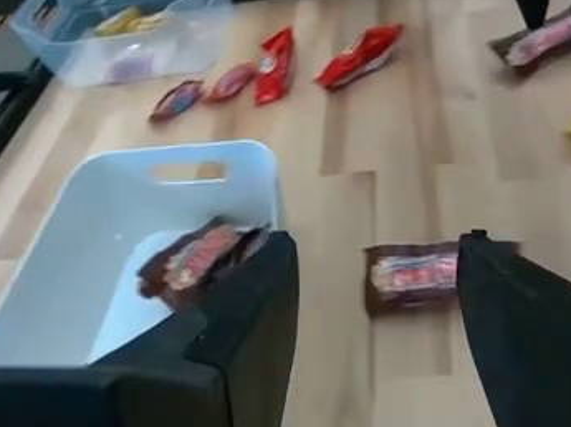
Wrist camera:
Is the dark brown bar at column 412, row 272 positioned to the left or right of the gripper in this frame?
right
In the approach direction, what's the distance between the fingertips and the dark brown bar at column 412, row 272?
17.2 cm
